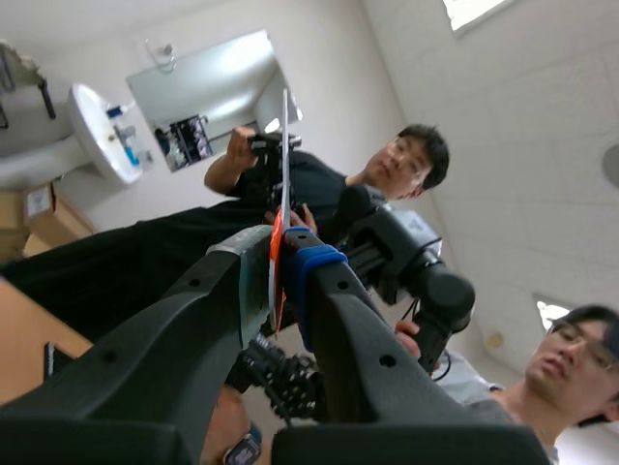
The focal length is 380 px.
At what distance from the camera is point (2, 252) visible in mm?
1802

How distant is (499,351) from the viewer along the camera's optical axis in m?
2.781

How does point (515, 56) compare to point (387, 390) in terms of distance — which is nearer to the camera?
point (387, 390)

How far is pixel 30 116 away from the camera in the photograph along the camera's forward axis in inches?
79.29

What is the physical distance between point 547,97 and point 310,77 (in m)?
1.356

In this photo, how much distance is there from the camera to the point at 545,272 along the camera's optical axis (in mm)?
1897

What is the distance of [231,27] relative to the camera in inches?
84.74

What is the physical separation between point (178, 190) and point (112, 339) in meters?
2.377

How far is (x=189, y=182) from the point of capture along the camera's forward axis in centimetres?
229.8

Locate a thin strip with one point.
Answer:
(285, 145)

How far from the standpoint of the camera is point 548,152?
152.3 centimetres

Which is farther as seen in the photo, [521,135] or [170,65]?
[170,65]

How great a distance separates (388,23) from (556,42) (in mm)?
1075

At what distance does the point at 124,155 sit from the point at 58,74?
538 mm

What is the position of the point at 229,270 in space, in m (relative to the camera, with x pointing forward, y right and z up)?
(0.093, -0.021, -0.010)

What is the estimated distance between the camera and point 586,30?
1.170m

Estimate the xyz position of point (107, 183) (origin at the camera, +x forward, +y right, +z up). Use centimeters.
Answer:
(217.3, -120.4, 27.1)

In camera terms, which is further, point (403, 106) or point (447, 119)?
point (403, 106)
